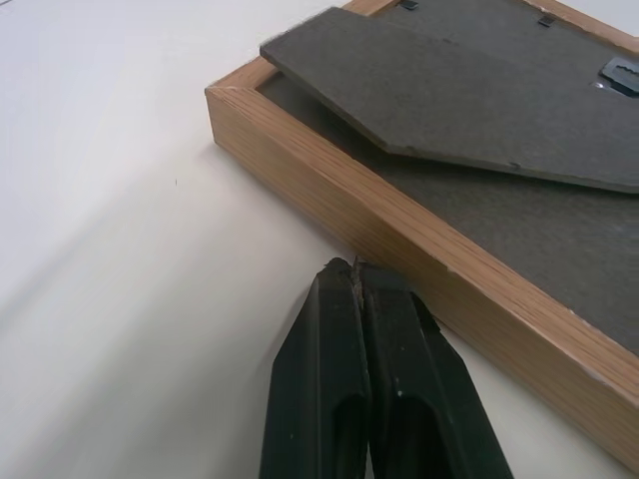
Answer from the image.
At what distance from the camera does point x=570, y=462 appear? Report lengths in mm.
86
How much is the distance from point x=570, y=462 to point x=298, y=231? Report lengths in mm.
83
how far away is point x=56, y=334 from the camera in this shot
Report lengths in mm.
89
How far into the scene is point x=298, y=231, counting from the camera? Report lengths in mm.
107
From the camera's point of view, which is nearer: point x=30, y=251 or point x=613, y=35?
point x=30, y=251
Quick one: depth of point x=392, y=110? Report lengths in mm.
95
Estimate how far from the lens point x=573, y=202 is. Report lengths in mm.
103
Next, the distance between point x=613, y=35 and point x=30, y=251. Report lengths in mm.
215
